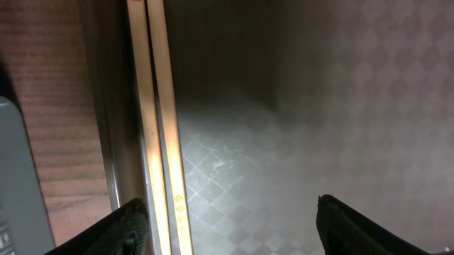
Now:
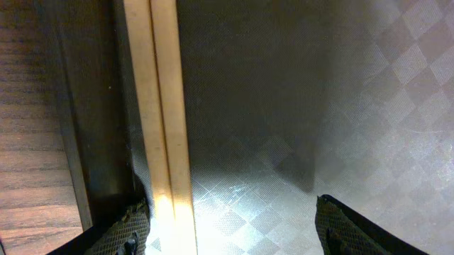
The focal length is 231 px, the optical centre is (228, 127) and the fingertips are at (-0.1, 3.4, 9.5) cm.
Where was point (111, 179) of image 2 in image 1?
[126, 157]
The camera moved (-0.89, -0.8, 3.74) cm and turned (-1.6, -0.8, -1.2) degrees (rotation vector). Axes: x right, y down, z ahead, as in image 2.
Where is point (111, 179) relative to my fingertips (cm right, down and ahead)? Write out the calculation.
Match in image 1: (126, 157)
Lens distortion: small
Without the rotation = (126, 157) rotated by (1.6, 0.8, 1.2) degrees = (130, 148)
Shift in y = 148 − 179 = -31 px
Pixels from centre = 148 − 127 = 21 px
Depth = (focal length × move down − pixels from centre × move ahead) / shift = (231 × (-0.8) − 21 × 3.74) / (-31) = (-184.8 − 78.54) / (-31) = -263.34 / (-31) = 8.5 cm
Right of the camera = (x − centre x) × depth / focal length = (111 − 228) × 8.5 / 231 = -4.3 cm
Down from the camera = (y − centre y) × depth / focal length = (179 − 127) × 8.5 / 231 = 1.9 cm
Offset = (right, down, depth) − fingertips = (-4.3, 1.9, 8.5) − (-0.1, 3.4, 9.5) = (-4.2, -1.5, -1.0) cm
Between the fingers? maybe
